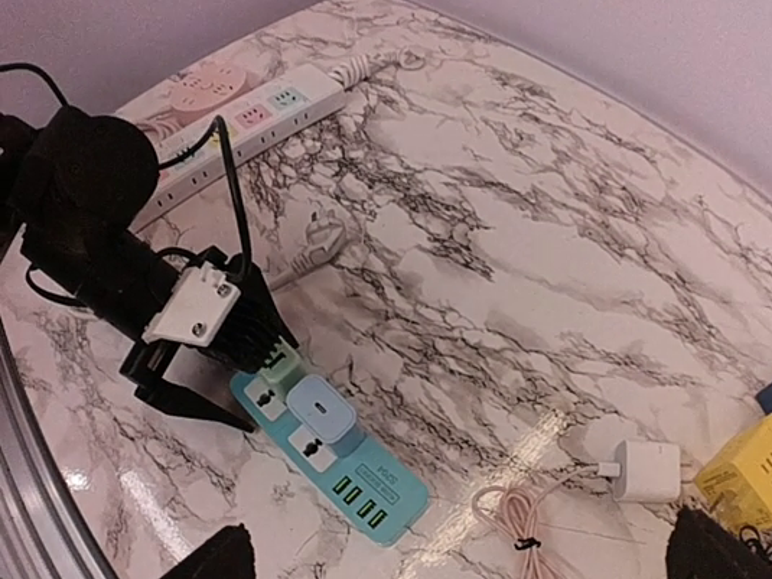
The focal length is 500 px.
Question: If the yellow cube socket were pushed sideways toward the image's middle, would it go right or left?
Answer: Left

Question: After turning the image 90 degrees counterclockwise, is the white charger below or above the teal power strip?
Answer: Above

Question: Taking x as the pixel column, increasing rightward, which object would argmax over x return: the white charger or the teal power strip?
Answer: The white charger

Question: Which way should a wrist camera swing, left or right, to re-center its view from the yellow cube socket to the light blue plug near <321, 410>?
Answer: Left

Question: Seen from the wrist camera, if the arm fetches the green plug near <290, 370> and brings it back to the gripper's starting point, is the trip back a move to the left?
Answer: No

